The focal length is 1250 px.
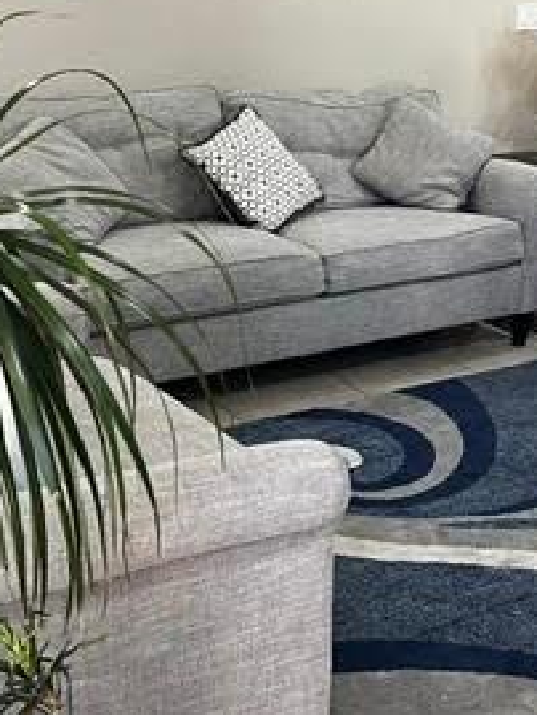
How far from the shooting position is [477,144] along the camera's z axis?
4621 millimetres

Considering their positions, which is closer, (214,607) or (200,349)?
(214,607)

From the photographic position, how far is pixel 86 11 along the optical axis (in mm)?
4362

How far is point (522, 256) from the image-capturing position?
4.48 meters

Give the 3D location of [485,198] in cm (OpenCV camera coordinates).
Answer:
(80, -59, 457)

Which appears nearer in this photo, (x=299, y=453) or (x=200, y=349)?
(x=299, y=453)

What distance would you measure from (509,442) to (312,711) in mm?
1763

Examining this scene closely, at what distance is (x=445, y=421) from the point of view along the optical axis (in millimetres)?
3943

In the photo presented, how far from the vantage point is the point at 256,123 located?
14.5 ft

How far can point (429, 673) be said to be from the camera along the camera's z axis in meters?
2.66

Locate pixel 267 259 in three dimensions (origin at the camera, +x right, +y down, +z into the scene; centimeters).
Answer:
(0, -31, 395)

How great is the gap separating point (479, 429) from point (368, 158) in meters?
1.27

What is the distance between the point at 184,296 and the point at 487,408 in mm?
1048

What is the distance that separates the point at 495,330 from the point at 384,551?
190 centimetres

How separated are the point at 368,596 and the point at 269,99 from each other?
2.22m

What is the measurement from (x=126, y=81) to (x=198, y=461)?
2.82 meters

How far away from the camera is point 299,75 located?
4887 millimetres

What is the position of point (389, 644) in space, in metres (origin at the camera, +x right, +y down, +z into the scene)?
(0.26, 0.60, 2.77)

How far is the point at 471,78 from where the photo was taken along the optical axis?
17.3 feet

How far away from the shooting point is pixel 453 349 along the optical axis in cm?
465
